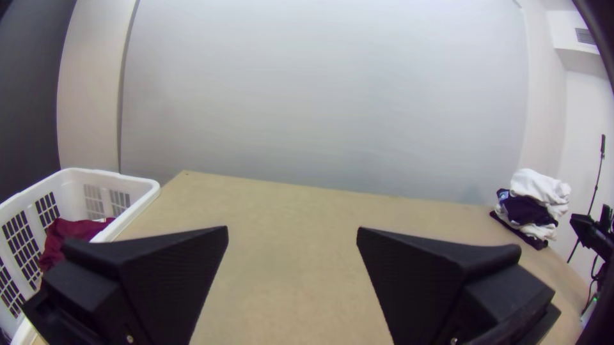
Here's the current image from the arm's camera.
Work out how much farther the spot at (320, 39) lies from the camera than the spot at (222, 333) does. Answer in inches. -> About 16 inches.
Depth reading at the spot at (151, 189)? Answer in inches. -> About 14 inches.
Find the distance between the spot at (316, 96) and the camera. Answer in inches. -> About 24 inches.
